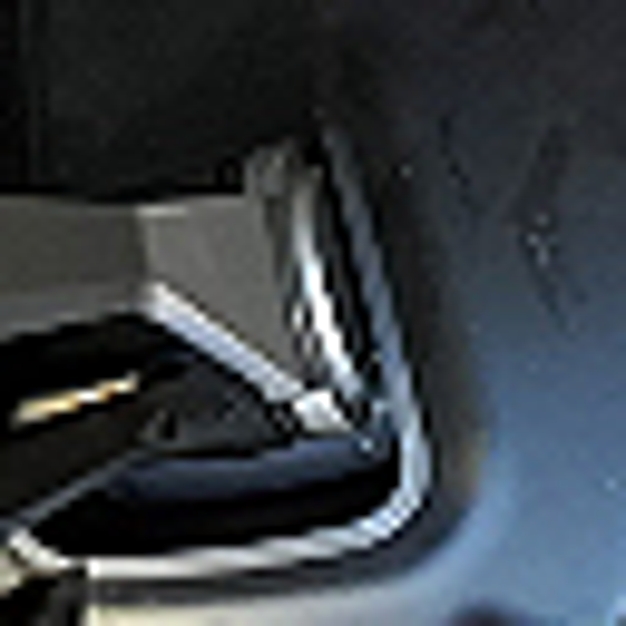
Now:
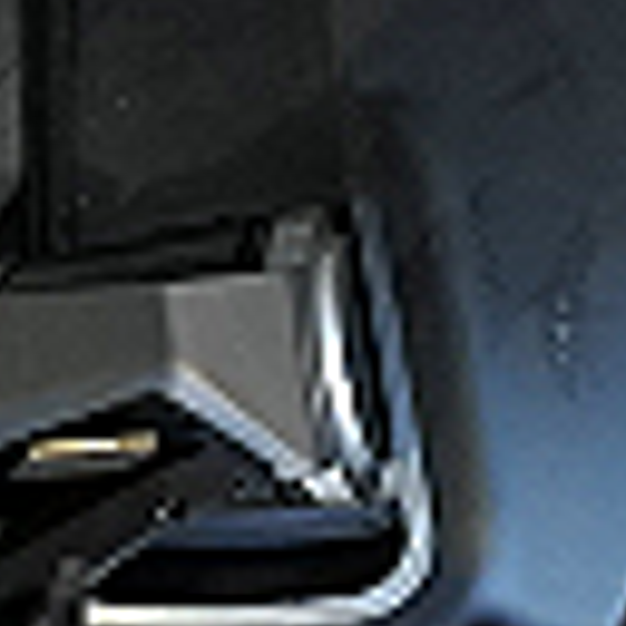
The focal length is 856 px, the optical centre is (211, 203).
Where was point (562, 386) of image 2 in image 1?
[545, 303]
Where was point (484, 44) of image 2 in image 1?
out of view
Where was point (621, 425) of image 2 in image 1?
[603, 331]
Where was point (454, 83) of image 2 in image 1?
[417, 12]
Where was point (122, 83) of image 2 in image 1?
[90, 47]
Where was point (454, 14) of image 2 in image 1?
out of view
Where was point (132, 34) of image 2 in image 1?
out of view
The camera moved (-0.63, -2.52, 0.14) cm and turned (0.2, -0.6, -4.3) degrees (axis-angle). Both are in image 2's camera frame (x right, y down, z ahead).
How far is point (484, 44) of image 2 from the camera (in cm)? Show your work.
Same point in image 1: out of view, so can't triangulate
Estimated depth ~ 40.4 cm
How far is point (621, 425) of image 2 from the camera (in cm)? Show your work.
Same point in image 1: (603, 331)
Lens distortion: small
With the camera's turn undone = (603, 331) rotated by (-0.2, 0.6, 4.3) degrees = (603, 364)
Shift in y = 364 - 425 = -61 px
Pixels from centre = 364 - 203 = 161 px
Depth = (focal length * move down - pixels from centre * move ahead) / shift = (856 * (-2.52) - 161 * 0.14) / (-61) = (-2157.12 - 22.54) / (-61) = -2179.66 / (-61) = 35.7 cm
